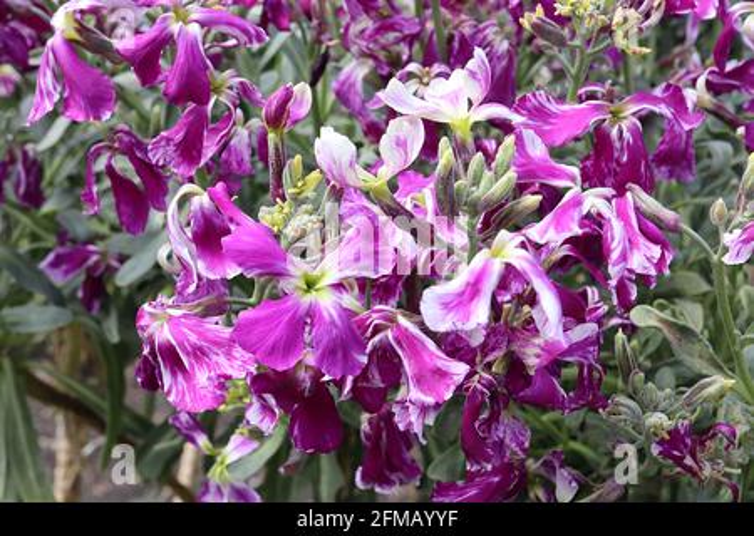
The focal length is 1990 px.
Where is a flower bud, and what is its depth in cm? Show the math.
Pixel: (655, 210)
Edges: (627, 186), (679, 230)
Size in pixels = √((679 − 627)² + (230 − 186)²) = 68 px
True size ≈ 1.4 cm
Depth = focal length × true size ÷ size in pixels = 1990 × 1.4 ÷ 68 = 41.0 cm
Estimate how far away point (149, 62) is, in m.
0.430
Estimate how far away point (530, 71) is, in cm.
54.2
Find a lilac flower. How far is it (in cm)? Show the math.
Pixel: (302, 298)
Edges: (232, 206), (357, 372)
Size in pixels = √((357 − 232)² + (372 − 206)²) = 208 px
True size ≈ 4.0 cm
Depth = focal length × true size ÷ size in pixels = 1990 × 4.0 ÷ 208 = 38.3 cm
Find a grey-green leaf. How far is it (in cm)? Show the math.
Pixel: (679, 339)
Edges: (635, 307), (723, 372)
Size in pixels = √((723 − 635)² + (372 − 307)²) = 109 px
True size ≈ 2.4 cm
Depth = focal length × true size ÷ size in pixels = 1990 × 2.4 ÷ 109 = 43.8 cm
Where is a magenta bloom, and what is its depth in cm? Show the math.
Pixel: (619, 134)
Edges: (518, 123), (691, 144)
Size in pixels = √((691 − 518)² + (144 − 123)²) = 174 px
True size ≈ 3.8 cm
Depth = focal length × true size ÷ size in pixels = 1990 × 3.8 ÷ 174 = 43.5 cm
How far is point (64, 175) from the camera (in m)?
0.584
